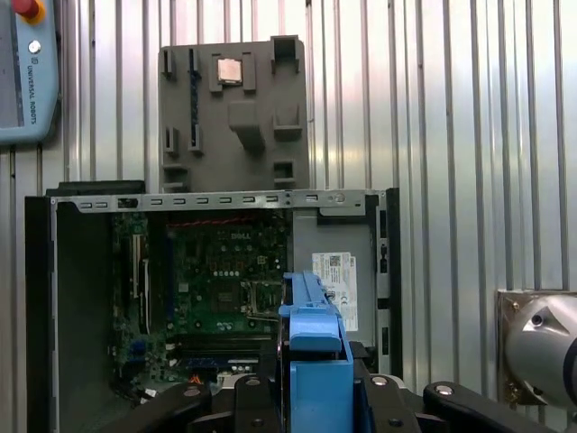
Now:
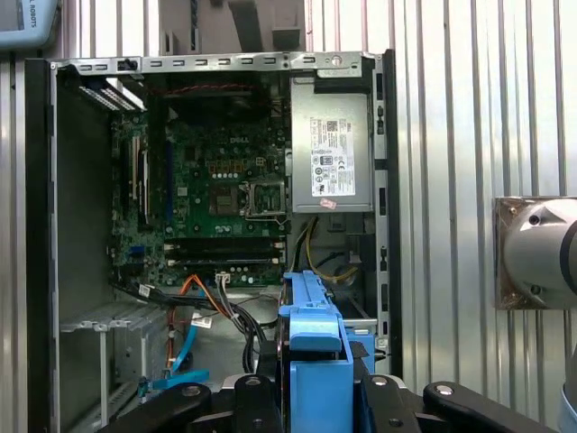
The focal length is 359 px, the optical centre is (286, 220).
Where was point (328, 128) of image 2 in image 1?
[331, 263]
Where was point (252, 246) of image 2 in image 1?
[254, 344]
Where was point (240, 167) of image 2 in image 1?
[241, 264]
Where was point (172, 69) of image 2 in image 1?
[173, 207]
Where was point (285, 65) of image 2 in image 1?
[287, 203]
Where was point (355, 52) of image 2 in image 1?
[359, 191]
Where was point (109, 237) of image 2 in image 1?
[110, 335]
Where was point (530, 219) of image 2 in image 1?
[533, 319]
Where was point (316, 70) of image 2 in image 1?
[319, 208]
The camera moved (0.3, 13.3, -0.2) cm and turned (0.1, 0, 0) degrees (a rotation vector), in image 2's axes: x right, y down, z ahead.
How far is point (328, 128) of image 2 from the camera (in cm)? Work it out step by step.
Match in image 1: (331, 263)
Lens distortion: small
Without the rotation = (331, 263) rotated by (-0.1, 0, 0) degrees = (331, 264)
Parallax in y = 264 - 128 = 136 px
Pixels from centre = 264 - 220 = 44 px
Depth = (focal length * move down - pixels from centre * move ahead) / parallax = (359 * 13.3 - 44 * (-0.2)) / 136 = (4774.7 - (-8.8)) / 136 = 4783.5 / 136 = 35.2 cm
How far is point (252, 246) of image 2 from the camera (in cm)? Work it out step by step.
Match in image 1: (254, 344)
Lens distortion: small
Without the rotation = (254, 344) rotated by (-0.1, 0, 0) degrees = (254, 345)
Parallax in y = 345 - 246 = 99 px
Pixels from centre = 345 - 220 = 125 px
Depth = (focal length * move down - pixels from centre * move ahead) / parallax = (359 * 13.3 - 125 * (-0.2)) / 99 = (4774.7 - (-25)) / 99 = 4799.7 / 99 = 48.5 cm
